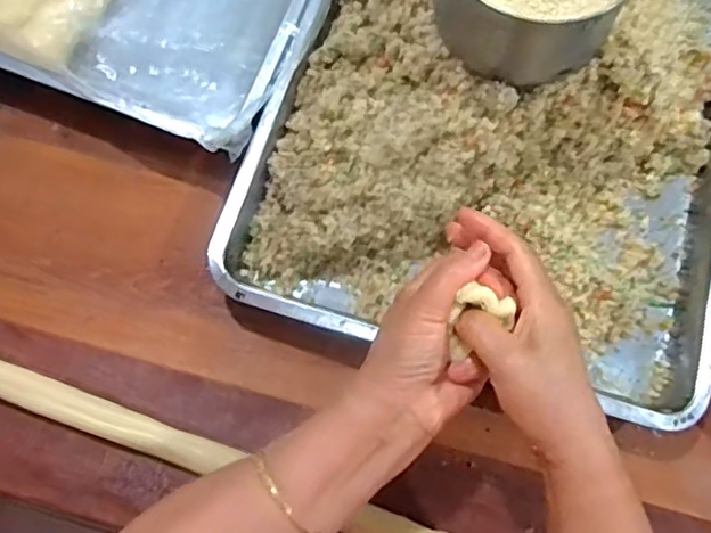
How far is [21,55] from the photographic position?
57.5cm

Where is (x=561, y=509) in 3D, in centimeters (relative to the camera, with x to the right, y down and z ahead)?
(11.5, 13.5, 37.5)

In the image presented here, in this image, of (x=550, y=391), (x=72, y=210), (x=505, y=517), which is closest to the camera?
(x=550, y=391)

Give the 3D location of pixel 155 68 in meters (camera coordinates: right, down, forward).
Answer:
(-0.173, -0.172, 0.583)

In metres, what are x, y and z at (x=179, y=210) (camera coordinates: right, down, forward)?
(-0.154, -0.050, 0.589)

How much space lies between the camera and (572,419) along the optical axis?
0.369 m

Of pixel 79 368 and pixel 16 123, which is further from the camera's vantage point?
pixel 16 123

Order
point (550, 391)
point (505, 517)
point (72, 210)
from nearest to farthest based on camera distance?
point (550, 391) < point (505, 517) < point (72, 210)

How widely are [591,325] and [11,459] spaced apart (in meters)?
0.464

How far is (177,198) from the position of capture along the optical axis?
0.592 metres

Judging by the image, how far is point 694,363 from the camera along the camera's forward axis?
0.508 meters

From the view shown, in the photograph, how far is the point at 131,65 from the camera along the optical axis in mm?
584

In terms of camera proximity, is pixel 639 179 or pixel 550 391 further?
pixel 639 179

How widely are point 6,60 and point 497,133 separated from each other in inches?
16.12

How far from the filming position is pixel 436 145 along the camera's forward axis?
522mm

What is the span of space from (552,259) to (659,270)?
0.315 ft

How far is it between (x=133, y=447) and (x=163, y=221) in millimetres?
190

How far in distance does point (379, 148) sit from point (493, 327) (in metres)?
0.192

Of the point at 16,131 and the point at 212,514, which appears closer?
the point at 212,514

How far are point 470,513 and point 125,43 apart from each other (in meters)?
0.482

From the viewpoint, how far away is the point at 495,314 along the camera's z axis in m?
0.395

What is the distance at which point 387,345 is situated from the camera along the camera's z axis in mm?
401

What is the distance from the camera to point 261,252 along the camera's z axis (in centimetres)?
55.1
